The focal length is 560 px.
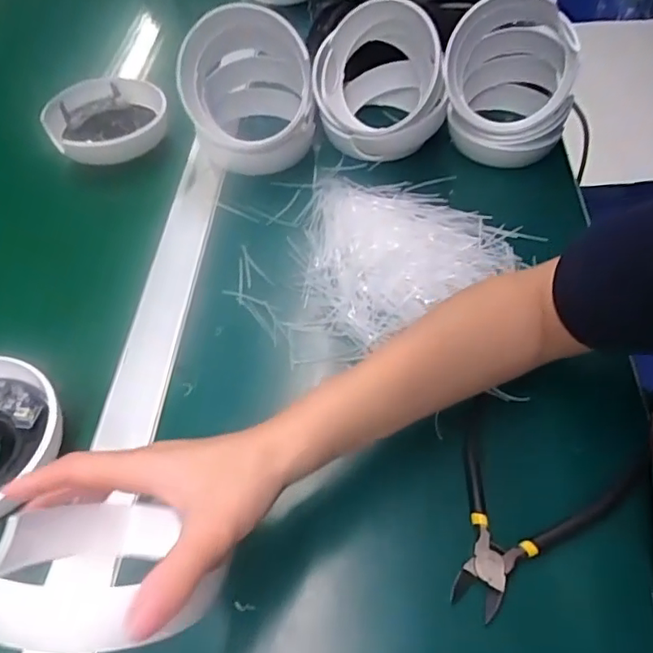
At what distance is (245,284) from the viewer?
47.4 cm

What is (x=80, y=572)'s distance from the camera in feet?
1.028

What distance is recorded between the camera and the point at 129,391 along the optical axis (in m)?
0.624

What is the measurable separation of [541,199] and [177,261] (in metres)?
0.400

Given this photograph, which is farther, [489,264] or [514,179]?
[514,179]

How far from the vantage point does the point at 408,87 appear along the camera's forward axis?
0.606 meters

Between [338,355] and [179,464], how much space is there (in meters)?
0.184

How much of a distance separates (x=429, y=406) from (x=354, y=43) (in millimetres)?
404

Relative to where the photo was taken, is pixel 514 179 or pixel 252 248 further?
pixel 514 179

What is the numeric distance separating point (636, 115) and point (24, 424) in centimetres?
132.6

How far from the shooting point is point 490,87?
60.6 centimetres

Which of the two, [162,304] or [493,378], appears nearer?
[493,378]

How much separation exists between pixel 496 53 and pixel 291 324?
0.371 metres

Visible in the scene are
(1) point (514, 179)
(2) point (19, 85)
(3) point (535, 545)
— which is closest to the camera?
(3) point (535, 545)

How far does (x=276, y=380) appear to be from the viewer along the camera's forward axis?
16.73 inches

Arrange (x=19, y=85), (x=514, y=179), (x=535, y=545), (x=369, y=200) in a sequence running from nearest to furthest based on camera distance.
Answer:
(x=535, y=545), (x=369, y=200), (x=514, y=179), (x=19, y=85)

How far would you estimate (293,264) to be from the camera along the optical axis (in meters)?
0.488

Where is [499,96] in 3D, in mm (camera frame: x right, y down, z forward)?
(190, -251, 612)

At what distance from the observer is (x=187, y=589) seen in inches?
8.77

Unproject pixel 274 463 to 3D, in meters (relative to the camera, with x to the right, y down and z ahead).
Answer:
(-0.024, 0.066, 0.268)

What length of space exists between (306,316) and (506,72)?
1.182 feet

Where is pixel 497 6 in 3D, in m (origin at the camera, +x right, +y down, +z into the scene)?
(0.155, -0.289, 0.510)

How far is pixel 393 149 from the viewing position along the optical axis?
0.555 meters
